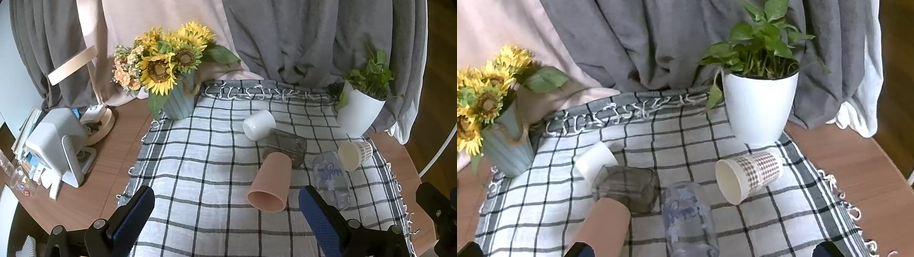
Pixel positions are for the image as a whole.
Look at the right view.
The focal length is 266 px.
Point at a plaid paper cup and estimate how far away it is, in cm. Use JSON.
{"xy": [749, 173], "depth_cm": 38.9}
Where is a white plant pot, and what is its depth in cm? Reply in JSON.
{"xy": [759, 109], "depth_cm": 44.4}
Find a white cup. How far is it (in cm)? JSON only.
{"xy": [596, 160], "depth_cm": 44.0}
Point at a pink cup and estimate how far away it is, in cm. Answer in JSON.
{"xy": [607, 233], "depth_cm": 33.6}
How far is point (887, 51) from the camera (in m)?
0.398
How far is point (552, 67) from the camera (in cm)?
49.2
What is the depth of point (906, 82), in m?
0.377
